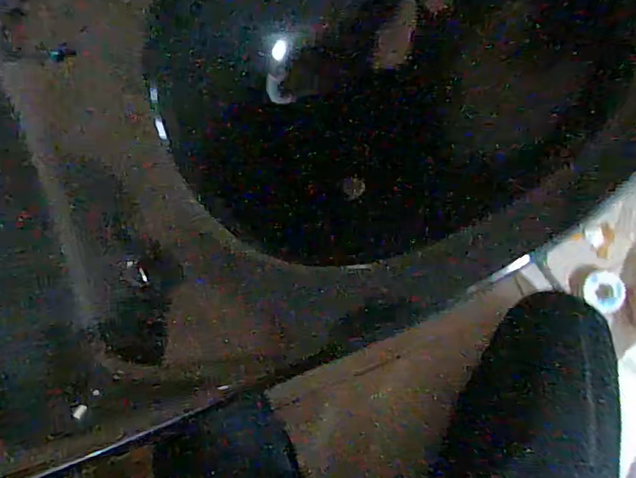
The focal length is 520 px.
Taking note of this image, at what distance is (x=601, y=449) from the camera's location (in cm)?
53.0

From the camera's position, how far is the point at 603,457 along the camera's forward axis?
529 millimetres

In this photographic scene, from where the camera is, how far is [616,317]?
0.689m

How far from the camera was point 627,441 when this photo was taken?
2.433ft

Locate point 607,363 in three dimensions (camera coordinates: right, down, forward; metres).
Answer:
(0.320, 0.138, 0.573)

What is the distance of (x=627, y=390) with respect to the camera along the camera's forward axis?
70.4cm

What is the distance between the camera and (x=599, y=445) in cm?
53.1

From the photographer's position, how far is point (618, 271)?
0.674 meters

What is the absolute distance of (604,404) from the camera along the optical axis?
21.22 inches

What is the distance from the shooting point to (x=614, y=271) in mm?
674
